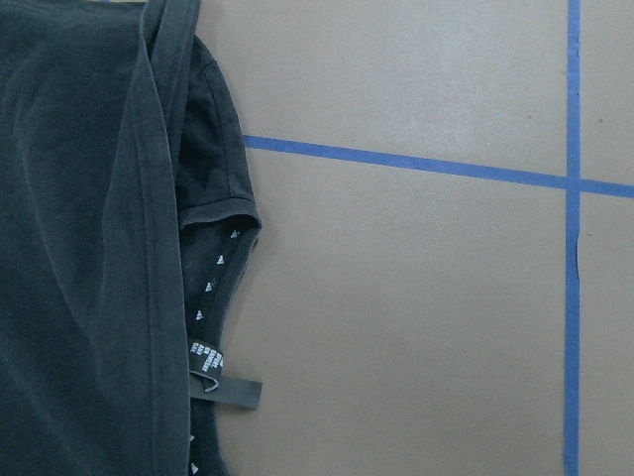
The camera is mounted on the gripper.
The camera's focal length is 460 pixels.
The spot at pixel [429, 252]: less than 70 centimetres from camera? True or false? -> True.
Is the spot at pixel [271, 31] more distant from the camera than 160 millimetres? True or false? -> True.
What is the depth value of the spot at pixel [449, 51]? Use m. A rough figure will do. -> Approximately 0.37 metres.
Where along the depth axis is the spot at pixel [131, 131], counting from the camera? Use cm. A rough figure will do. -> Approximately 34 centimetres.
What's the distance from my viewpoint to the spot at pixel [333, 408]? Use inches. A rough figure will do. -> Approximately 12 inches.
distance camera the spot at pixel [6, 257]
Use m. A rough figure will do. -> Approximately 0.32 metres.
